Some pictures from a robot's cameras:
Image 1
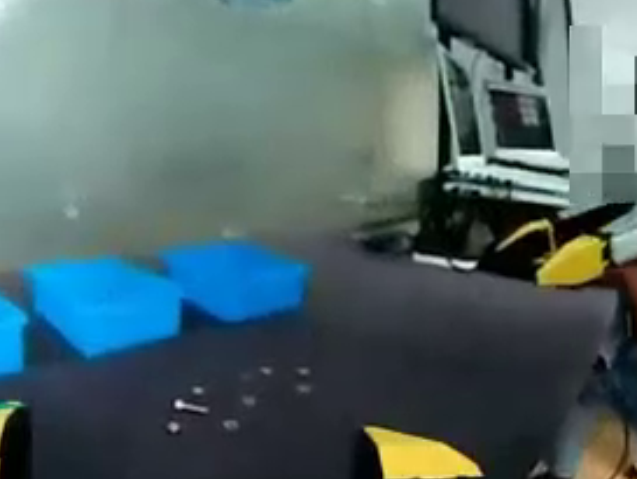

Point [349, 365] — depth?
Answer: roughly 17.7 inches
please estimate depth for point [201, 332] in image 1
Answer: roughly 19.6 inches
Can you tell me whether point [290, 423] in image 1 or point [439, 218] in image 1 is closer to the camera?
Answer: point [290, 423] in image 1
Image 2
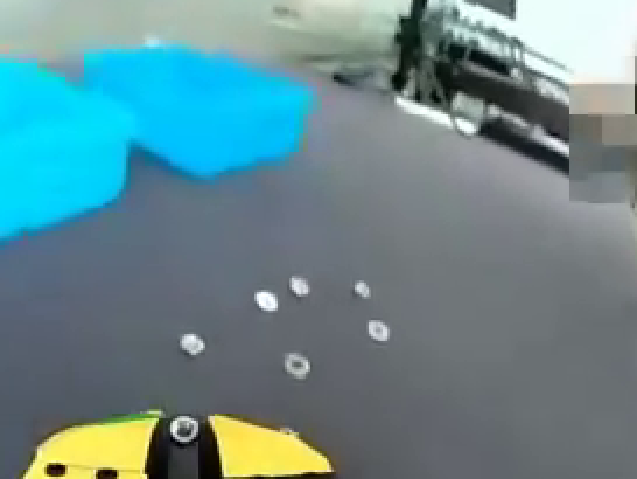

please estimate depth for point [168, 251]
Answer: roughly 9.4 inches
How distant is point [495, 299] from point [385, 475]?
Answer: roughly 6.1 inches
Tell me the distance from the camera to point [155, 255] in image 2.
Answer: roughly 9.1 inches
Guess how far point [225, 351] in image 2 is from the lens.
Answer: roughly 7.5 inches
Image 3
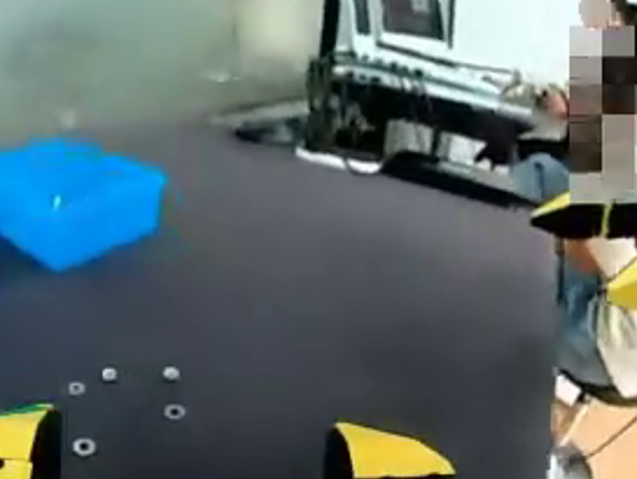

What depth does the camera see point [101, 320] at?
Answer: roughly 11.0 inches
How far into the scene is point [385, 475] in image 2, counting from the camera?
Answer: roughly 6.3 inches
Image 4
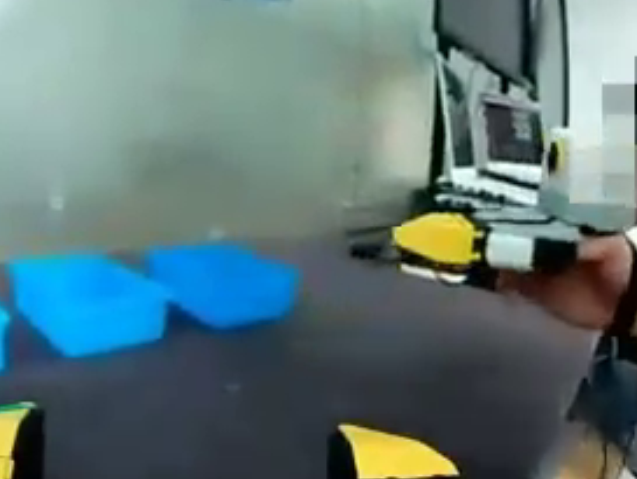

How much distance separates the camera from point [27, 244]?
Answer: roughly 26.4 inches
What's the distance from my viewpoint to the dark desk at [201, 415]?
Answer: roughly 13.7 inches
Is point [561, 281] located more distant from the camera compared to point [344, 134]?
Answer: no
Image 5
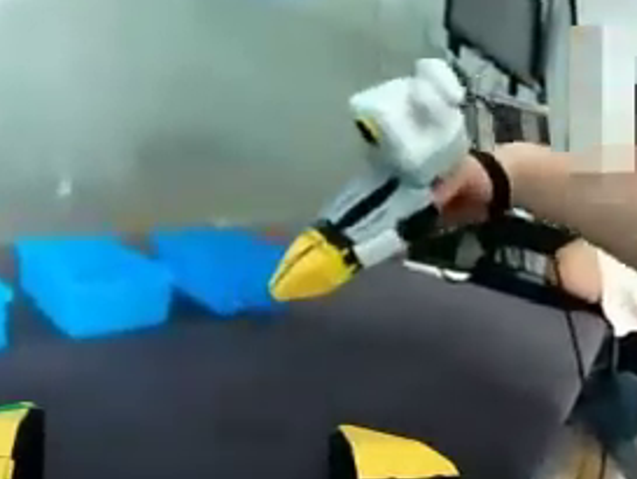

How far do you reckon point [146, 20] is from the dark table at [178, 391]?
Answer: roughly 25.3 inches
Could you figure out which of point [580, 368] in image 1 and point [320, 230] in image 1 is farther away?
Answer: point [320, 230] in image 1
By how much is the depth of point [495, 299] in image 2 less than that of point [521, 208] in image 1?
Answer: 22.7 inches
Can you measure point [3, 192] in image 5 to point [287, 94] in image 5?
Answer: roughly 24.5 inches
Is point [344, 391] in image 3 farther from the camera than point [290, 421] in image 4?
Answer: no
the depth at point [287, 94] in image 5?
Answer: roughly 40.6 inches
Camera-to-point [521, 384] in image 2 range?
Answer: roughly 8.7 inches
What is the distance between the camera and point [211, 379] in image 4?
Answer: roughly 15.8 inches
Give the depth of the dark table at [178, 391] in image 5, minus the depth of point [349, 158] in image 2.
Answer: -3.2 inches
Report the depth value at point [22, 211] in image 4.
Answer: roughly 25.7 inches
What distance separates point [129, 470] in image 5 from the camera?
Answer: roughly 9.8 inches
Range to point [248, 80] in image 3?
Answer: roughly 45.7 inches
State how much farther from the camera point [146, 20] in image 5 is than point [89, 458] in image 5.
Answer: roughly 19.1 inches
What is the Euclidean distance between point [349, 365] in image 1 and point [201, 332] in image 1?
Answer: roughly 6.2 inches
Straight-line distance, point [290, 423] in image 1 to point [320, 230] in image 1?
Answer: roughly 30.1 inches
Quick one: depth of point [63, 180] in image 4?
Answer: roughly 27.5 inches
